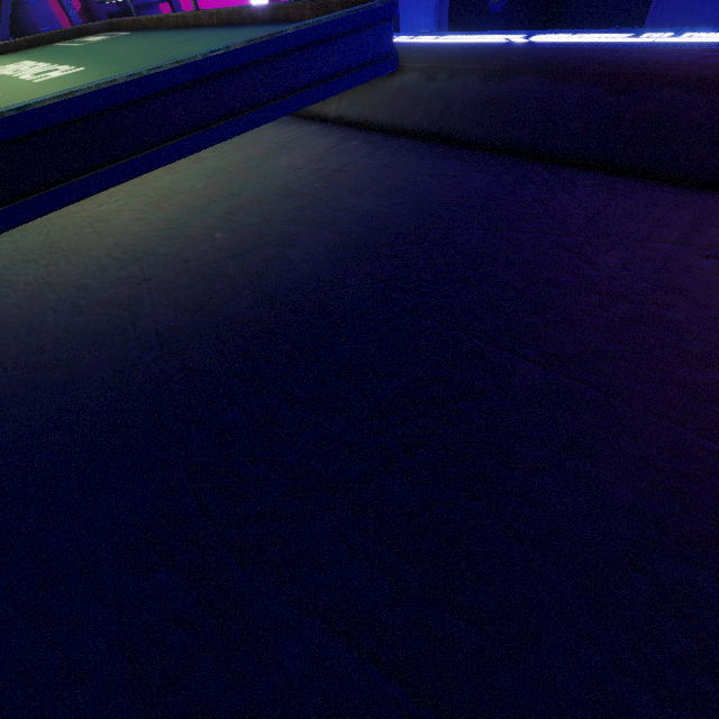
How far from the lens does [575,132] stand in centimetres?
224

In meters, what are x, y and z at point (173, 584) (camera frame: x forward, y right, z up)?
(0.98, -0.51, -0.61)

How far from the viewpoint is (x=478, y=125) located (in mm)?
2613

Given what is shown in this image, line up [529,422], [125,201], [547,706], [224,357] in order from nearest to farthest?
[547,706]
[529,422]
[224,357]
[125,201]

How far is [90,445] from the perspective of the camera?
51.9 inches

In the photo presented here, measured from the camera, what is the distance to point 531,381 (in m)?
1.26

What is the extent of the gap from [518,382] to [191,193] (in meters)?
2.73

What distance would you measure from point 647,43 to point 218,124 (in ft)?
27.2

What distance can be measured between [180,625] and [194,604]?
0.05m

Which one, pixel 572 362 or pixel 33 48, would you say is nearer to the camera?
pixel 572 362

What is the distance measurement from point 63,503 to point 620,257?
7.84 ft

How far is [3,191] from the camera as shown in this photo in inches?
66.1

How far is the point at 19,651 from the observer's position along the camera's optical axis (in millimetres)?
921

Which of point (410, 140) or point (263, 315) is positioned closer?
point (263, 315)

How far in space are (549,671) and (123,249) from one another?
2.81 meters

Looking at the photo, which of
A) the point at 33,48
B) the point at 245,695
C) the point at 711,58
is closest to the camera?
the point at 245,695

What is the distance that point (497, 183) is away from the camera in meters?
2.24

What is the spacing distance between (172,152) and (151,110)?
0.66 feet

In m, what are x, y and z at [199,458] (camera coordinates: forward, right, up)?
(1.22, -0.54, -0.34)

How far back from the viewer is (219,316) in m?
1.72

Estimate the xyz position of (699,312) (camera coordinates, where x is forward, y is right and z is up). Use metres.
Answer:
(1.36, 1.29, 0.18)

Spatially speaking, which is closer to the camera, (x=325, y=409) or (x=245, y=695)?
(x=245, y=695)

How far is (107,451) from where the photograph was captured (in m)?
1.29
